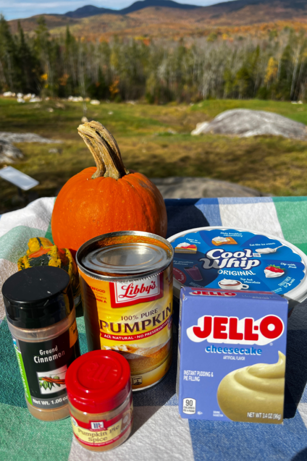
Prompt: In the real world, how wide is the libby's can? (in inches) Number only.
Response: 2.7

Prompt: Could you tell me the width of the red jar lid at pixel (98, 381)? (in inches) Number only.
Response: 1.9

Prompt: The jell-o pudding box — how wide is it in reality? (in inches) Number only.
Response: 3.1

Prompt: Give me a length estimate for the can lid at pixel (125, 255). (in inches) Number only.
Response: 3.1

